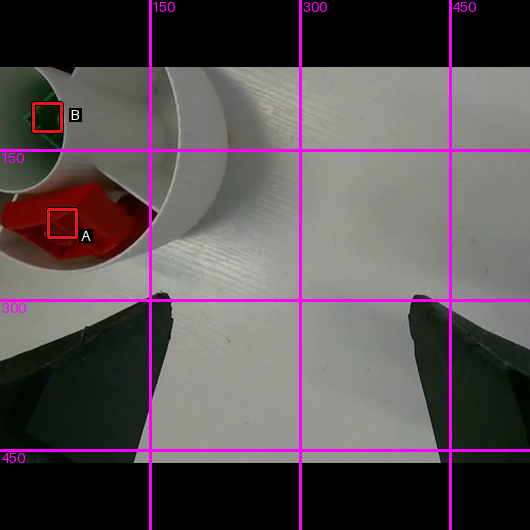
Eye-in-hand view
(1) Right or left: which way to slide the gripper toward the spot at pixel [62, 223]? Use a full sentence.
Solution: Measured against the claw, the spot at pixel [62, 223] lies left.
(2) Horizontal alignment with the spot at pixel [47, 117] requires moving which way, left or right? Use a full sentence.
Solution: To bring the tool in line with the spot at pixel [47, 117], nudge it left.
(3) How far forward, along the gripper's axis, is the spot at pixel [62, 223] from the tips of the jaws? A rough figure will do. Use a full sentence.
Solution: In the gripper's forward direction, the gap from the tips to the spot at pixel [62, 223] measures 0.05m.
